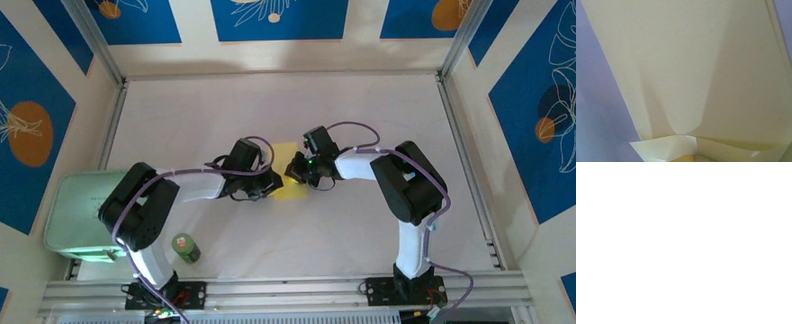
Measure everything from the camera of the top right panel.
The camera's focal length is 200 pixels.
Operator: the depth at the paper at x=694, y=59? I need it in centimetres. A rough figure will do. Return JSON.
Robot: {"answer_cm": 7}
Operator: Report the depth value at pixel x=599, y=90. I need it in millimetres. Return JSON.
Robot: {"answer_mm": 154}
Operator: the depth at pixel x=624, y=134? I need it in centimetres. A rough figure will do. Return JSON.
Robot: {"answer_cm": 15}
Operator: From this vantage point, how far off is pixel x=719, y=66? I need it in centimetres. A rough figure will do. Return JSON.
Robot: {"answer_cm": 7}
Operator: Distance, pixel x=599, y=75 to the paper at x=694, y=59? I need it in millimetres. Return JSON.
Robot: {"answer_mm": 95}
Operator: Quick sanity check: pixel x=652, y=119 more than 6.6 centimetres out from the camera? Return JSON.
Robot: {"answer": true}
